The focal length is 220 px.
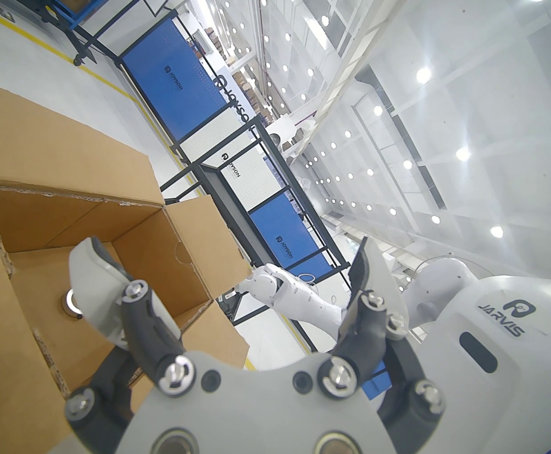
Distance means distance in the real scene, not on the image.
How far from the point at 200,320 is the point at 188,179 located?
284.4 centimetres

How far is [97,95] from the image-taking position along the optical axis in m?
1.837

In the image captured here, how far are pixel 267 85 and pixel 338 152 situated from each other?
258.3 centimetres

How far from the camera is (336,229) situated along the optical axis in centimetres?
615.2

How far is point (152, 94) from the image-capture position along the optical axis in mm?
2787

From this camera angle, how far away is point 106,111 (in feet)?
6.148

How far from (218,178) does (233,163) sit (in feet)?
6.129

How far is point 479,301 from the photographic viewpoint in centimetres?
32.3

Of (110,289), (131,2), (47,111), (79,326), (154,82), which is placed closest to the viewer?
(110,289)

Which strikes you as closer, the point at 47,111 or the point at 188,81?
the point at 47,111

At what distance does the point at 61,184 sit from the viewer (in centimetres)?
22.5

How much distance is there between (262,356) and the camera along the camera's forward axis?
6.663 feet

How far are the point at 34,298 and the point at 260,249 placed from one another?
0.950 meters

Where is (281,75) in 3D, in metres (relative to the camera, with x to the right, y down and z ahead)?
(0.168, -3.900, 5.490)

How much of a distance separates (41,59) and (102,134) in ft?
7.009

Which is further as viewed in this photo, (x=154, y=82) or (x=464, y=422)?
(x=154, y=82)

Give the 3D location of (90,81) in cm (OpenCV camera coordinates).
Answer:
(-180.1, -143.3, 185.5)

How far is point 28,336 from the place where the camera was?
0.134 meters

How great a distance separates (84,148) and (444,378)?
24.51 inches

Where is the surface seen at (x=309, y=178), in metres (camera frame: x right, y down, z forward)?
(0.965, -1.390, 6.311)

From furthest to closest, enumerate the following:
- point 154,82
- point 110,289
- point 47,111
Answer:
point 154,82
point 47,111
point 110,289

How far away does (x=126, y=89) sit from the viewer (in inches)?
101.30

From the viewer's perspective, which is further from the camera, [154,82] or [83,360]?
[154,82]
